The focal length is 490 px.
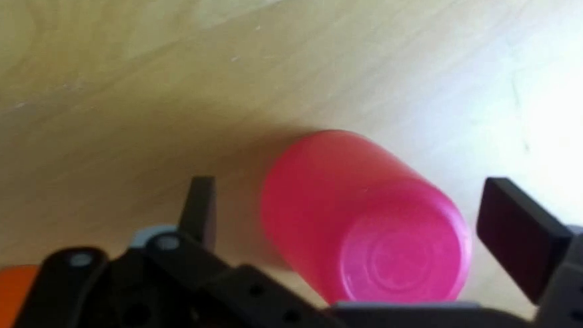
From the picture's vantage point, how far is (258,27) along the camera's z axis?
235mm

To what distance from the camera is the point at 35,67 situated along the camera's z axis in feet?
0.709

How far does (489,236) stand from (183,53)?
15.3 cm

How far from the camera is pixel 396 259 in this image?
17.3 centimetres

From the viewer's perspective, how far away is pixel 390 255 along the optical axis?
0.566ft

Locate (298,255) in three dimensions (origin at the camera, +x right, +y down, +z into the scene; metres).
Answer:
(0.003, 0.037, 0.200)

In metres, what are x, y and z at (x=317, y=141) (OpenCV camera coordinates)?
(0.012, -0.011, 0.236)

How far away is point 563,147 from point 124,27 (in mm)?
239

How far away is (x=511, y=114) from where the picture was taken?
27.0 centimetres

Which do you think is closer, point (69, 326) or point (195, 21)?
point (69, 326)

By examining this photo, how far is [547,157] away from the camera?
10.95 inches

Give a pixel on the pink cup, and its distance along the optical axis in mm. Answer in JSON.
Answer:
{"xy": [356, 215], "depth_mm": 169}

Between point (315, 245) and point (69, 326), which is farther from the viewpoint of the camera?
point (315, 245)

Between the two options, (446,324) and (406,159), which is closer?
(446,324)

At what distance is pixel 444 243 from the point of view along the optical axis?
176 mm

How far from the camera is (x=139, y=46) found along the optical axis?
0.224 meters

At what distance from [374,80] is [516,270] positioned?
0.131 meters
